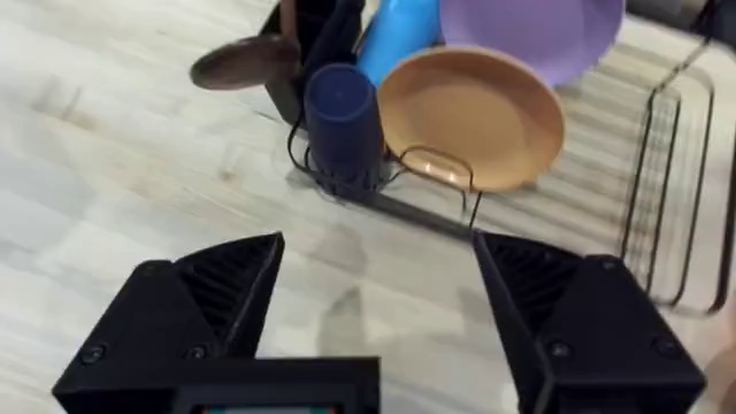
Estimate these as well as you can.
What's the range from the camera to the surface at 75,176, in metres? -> I'd say 0.457 metres.
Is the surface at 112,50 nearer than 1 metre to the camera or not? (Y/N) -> Y
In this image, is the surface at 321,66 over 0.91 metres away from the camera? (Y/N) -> N
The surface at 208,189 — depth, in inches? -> That's 18.1 inches.
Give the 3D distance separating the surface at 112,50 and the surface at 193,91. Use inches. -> It comes to 4.6 inches.
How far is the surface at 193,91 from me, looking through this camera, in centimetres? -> About 49.4 centimetres.
